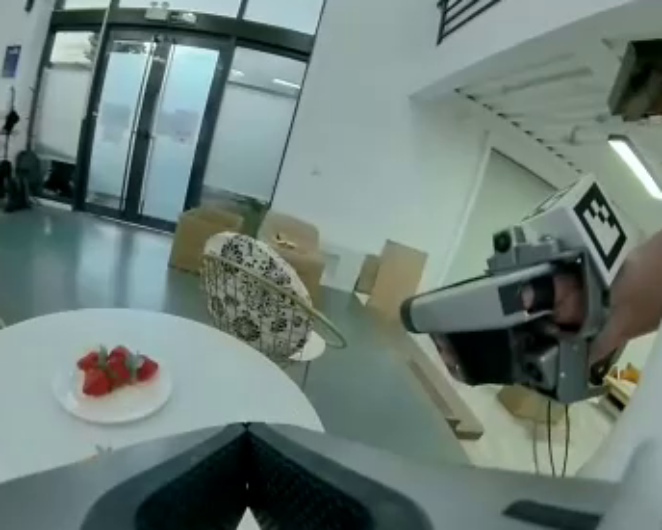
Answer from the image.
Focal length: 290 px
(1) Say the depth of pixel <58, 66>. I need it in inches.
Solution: It's 91.6 in away.
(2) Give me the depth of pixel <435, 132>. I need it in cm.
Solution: Its depth is about 345.8 cm.
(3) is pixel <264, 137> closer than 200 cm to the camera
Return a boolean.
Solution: False
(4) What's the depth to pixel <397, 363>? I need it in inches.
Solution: About 93.7 in from the camera.
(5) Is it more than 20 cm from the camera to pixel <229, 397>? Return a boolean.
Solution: True
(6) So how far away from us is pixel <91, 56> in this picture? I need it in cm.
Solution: 244.1 cm.
